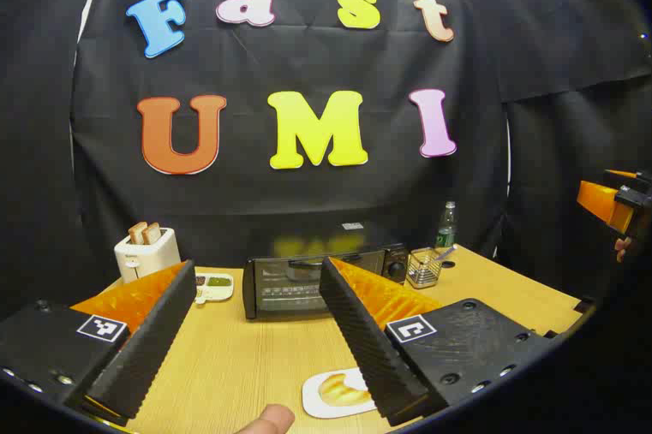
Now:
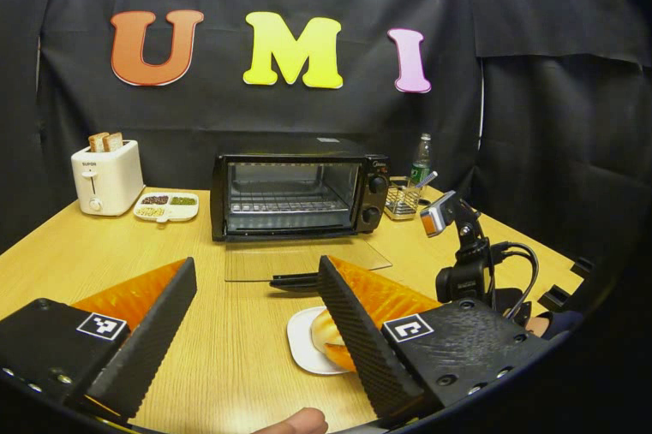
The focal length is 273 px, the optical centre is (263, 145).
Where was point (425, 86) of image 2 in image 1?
[450, 148]
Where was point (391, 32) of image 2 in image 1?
[412, 95]
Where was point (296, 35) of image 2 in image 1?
[319, 113]
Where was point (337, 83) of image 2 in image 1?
[363, 159]
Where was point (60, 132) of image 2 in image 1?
[100, 217]
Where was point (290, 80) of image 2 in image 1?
[315, 161]
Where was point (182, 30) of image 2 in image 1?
[207, 117]
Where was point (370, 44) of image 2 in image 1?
[392, 111]
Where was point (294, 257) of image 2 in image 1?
[318, 332]
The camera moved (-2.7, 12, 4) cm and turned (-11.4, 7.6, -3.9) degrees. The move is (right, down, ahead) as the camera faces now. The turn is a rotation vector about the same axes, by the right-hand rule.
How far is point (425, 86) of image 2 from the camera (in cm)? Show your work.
Match in image 1: (450, 148)
Lens distortion: too large to triangulate
Depth ~ 86.3 cm
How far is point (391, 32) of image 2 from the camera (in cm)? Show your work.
Match in image 1: (412, 95)
Lens distortion: too large to triangulate
Depth ~ 83.9 cm
